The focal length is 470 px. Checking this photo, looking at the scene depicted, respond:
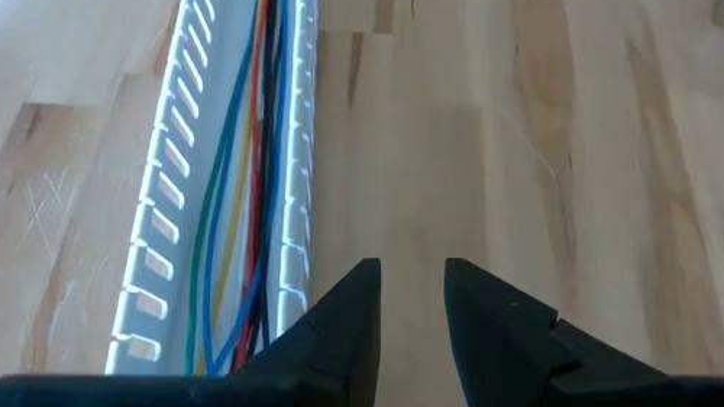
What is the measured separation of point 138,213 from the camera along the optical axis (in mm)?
186

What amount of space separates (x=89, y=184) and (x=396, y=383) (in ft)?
0.505

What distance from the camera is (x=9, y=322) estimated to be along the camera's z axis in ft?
0.590

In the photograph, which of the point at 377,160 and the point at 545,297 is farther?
the point at 377,160

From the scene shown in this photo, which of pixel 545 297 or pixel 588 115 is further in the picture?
pixel 588 115

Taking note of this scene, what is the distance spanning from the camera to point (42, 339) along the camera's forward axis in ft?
0.580

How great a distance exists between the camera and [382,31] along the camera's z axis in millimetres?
239

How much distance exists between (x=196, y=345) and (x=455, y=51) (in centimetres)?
17.8

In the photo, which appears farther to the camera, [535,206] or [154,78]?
[154,78]

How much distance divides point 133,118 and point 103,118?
14 millimetres

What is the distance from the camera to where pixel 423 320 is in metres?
0.179

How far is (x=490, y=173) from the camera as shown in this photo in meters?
0.205

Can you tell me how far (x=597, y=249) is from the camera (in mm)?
190

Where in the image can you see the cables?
(245, 164)

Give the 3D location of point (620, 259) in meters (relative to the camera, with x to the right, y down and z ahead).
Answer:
(0.105, 0.023, 0.188)

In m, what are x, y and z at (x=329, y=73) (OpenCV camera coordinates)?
(-0.016, -0.064, 0.228)

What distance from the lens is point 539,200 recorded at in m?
0.199

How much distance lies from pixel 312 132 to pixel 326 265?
62 mm
